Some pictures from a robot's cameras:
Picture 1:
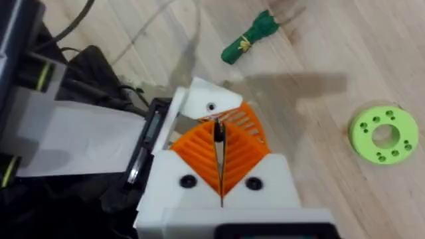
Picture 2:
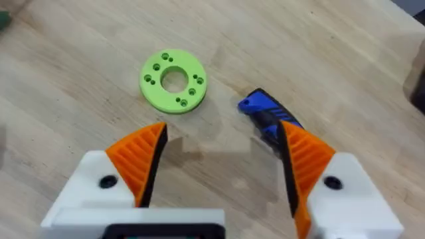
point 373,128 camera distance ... 38.5 cm
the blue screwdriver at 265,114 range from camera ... 32.2 cm
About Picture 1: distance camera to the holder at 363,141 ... 36.3 cm
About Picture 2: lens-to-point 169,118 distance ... 33.4 cm
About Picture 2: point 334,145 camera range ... 36.8 cm
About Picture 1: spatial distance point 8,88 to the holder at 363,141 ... 40.9 cm
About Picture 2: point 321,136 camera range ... 36.8 cm
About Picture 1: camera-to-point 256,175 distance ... 14.5 cm
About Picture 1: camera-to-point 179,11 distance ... 40.3 cm
